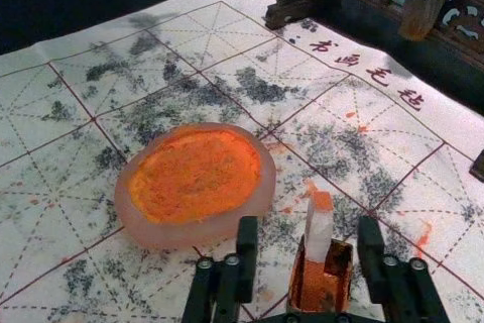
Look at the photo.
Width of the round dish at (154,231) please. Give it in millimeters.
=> My estimate is 103 millimeters.
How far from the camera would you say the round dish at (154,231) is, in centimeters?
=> Approximately 23.4 centimeters.
